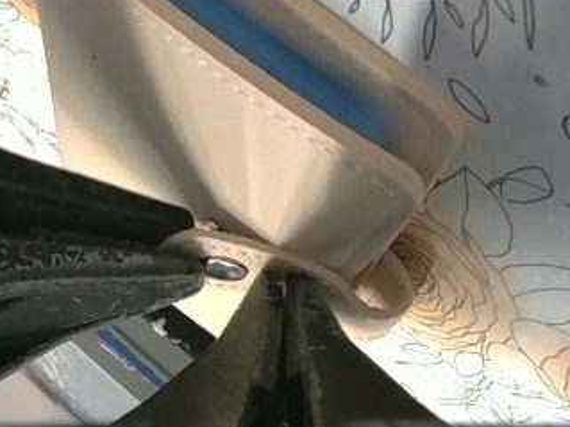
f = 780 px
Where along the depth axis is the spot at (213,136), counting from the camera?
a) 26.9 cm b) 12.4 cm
b) 12.4 cm
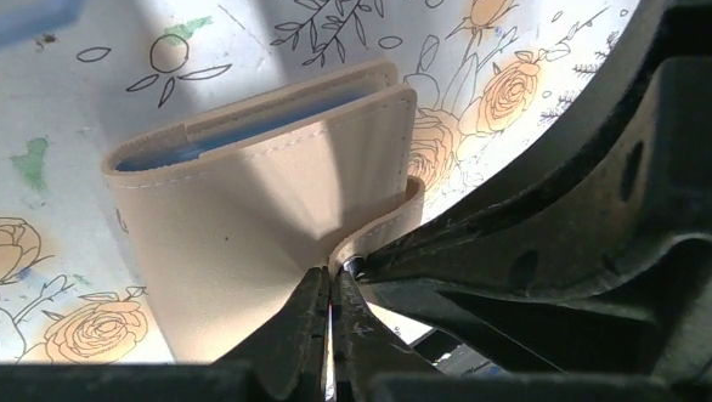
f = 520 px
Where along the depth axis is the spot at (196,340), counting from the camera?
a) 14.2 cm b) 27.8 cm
a) 14.2 cm
